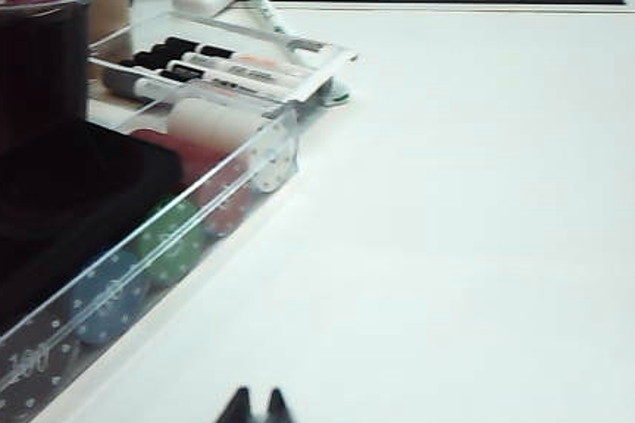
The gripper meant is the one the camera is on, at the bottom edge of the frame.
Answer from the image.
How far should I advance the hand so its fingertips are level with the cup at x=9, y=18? 21.2 cm
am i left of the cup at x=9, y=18 no
